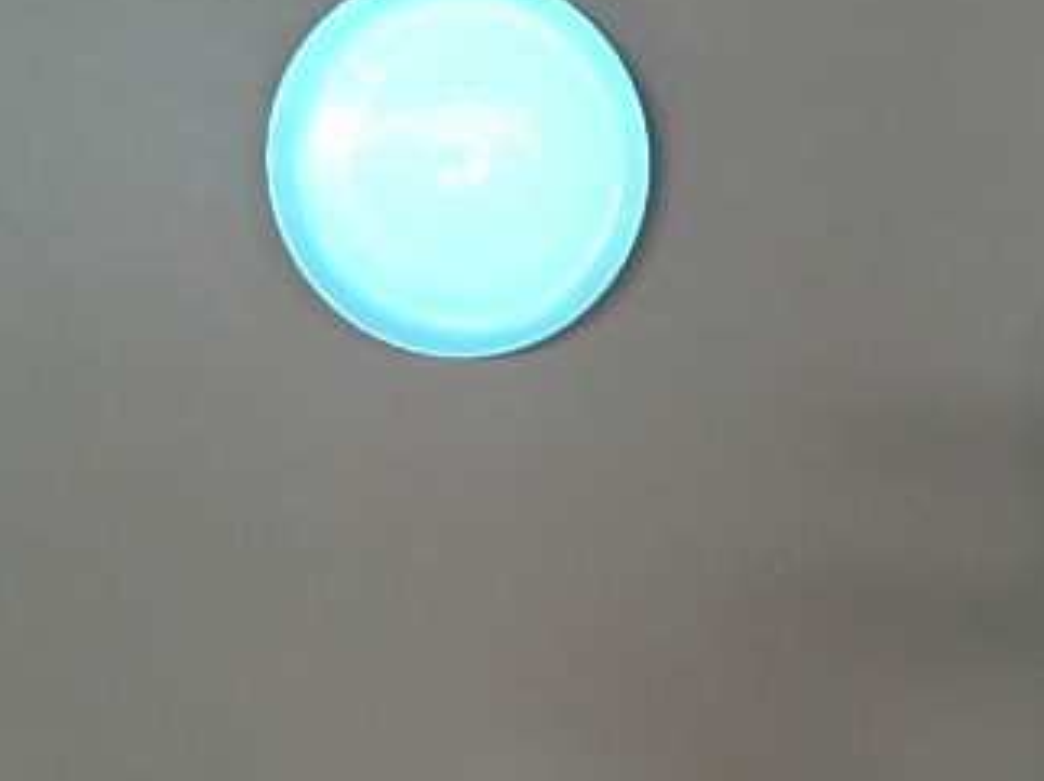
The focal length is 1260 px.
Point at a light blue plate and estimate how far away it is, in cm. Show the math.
Pixel: (462, 160)
Edge pixels: (267, 160), (646, 160)
Apparent span = 646 - 267 = 379 px
Physical span: about 18.3 cm
Depth = focal length * physical span / apparent span = 1260 * 18.3 / 379 = 60.8 cm
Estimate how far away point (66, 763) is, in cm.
67.9
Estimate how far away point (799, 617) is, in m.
0.659
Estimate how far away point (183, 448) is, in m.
0.647
